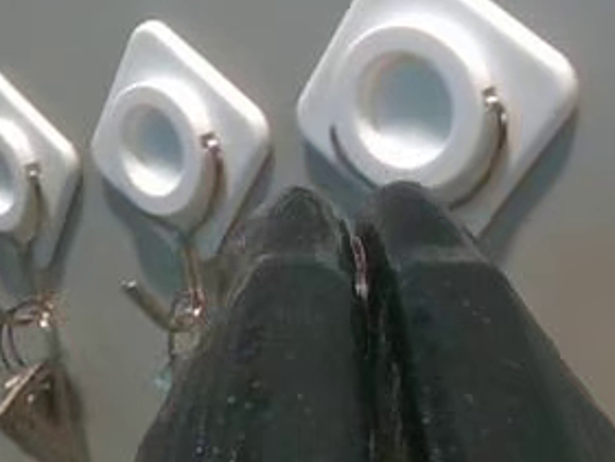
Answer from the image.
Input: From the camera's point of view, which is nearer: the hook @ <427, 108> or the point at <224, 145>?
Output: The hook @ <427, 108>.
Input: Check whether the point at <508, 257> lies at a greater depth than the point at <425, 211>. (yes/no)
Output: Yes.
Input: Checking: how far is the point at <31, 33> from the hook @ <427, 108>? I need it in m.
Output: 0.111 m.
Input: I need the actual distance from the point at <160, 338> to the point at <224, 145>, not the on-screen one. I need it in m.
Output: 0.059 m.
